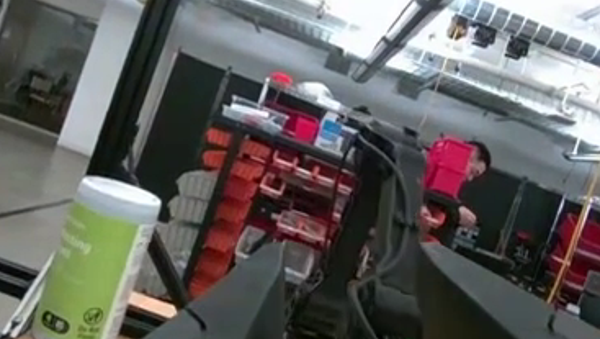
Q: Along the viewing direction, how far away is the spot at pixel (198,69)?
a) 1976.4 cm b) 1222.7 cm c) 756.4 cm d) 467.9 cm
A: d) 467.9 cm
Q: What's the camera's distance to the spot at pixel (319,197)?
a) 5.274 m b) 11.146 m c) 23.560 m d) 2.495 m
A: d) 2.495 m
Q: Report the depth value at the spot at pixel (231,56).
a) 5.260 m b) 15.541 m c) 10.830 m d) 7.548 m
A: a) 5.260 m
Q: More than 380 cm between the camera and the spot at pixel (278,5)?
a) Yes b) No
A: a) Yes
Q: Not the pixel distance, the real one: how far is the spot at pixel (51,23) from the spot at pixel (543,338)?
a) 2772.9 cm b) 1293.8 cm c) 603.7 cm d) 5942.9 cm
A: c) 603.7 cm
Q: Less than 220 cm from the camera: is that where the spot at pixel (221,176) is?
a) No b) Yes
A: a) No
